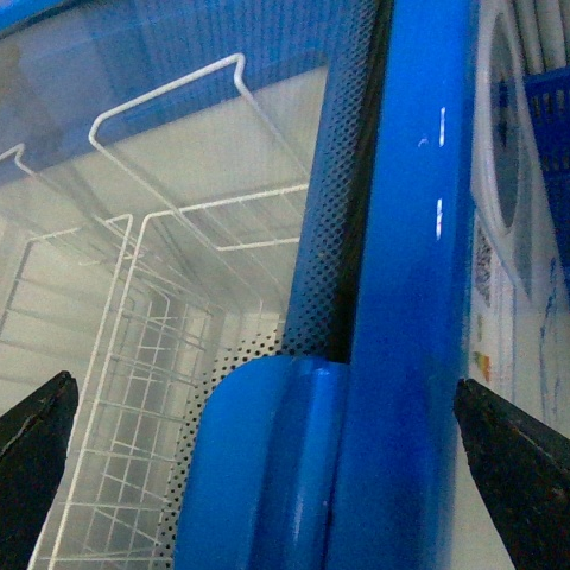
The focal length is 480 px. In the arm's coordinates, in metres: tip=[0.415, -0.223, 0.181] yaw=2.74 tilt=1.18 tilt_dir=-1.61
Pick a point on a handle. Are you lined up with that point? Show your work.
Handle: at (247, 428)
Going straight down, the gripper lands at: (324, 417)
Offset right in the picture ≈ -0.020 m
Offset up in the picture ≈ -0.001 m
Picture right, in the arm's axes = (cos(yaw), sin(yaw)) = (cos(2.74), sin(2.74)) = (-0.920, 0.391)
Picture up, in the arm's axes = (-sin(yaw), cos(yaw)) = (-0.391, -0.920)
Move = offset right × picture right + offset up × picture up = -0.020 × (-0.920, 0.391) + (-0.001) × (-0.391, -0.920) = (0.019, -0.007) m
Target = tip + move = (0.415, -0.223) + (0.019, -0.007) = (0.434, -0.230) m
Length of the move = √(0.019² + (-0.007)²) = 0.02025 m
Lined up (within 0.02 m)? 0.02025 ≥ 0.02, so no
